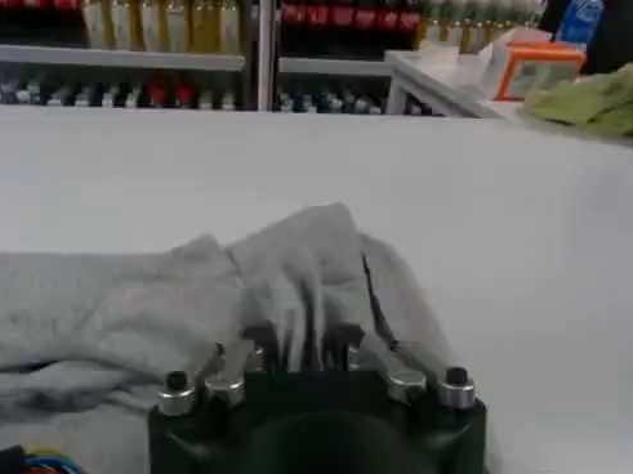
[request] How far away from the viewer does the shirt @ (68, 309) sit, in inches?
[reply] The shirt @ (68, 309) appears at a camera distance of 9.3 in.
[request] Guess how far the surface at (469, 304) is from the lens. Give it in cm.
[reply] In camera coordinates, the surface at (469, 304) has a depth of 29.2 cm.
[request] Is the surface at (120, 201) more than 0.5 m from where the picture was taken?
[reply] No.
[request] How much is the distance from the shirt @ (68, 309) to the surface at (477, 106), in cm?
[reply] The actual distance between the shirt @ (68, 309) and the surface at (477, 106) is close to 75.4 cm.
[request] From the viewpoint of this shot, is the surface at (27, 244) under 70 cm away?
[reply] Yes.
